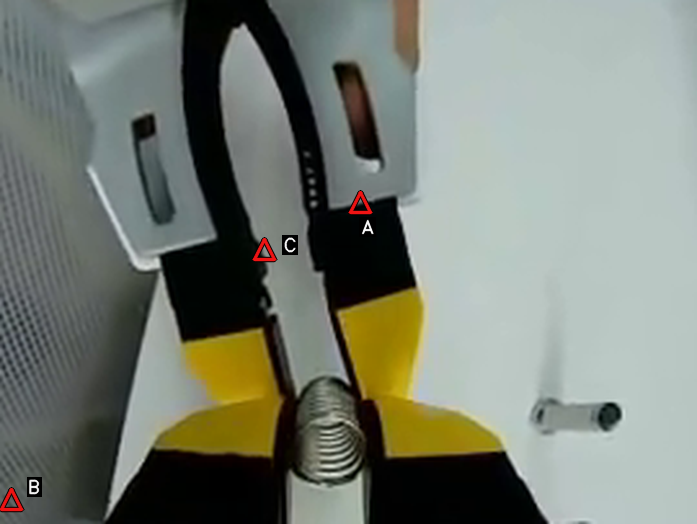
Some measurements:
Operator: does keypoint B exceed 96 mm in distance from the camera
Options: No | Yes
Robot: Yes
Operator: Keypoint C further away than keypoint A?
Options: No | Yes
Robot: Yes
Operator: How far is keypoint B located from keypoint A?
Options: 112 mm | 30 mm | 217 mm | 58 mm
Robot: 217 mm
